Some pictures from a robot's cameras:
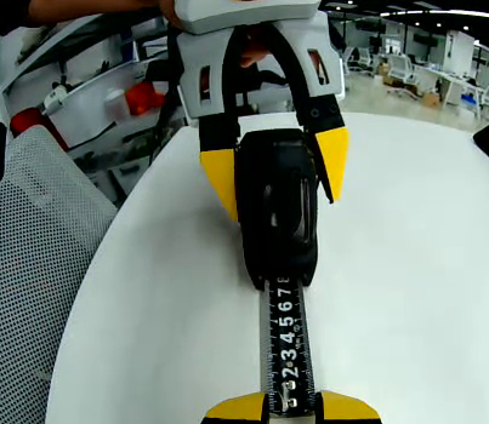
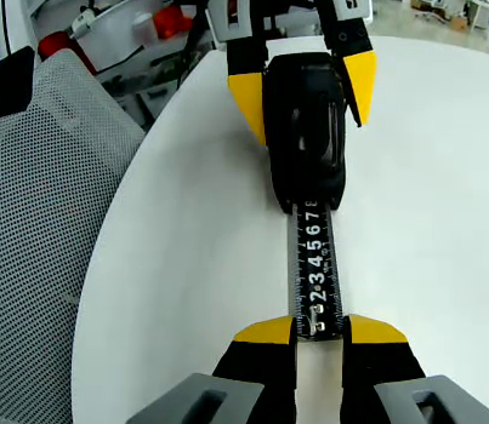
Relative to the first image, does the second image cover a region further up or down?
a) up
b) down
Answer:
b
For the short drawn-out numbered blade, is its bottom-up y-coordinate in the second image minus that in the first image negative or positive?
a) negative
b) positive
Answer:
b
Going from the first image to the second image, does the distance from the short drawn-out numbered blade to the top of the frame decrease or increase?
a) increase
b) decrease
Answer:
b
